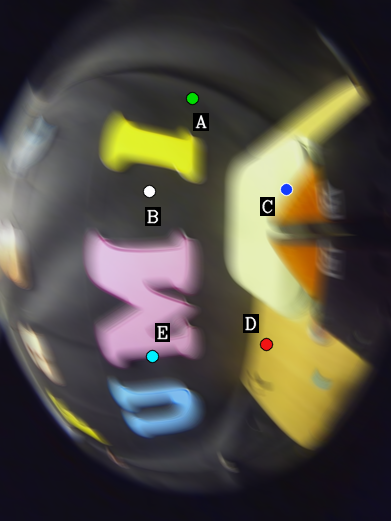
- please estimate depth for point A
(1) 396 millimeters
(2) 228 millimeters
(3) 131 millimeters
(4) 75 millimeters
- 1
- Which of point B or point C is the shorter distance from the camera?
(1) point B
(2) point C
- 2
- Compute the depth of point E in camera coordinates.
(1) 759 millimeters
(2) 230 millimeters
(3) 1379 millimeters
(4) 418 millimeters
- 4
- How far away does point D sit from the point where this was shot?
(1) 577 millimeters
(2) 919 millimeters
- 1
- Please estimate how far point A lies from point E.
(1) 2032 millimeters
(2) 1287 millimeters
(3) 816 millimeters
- 3
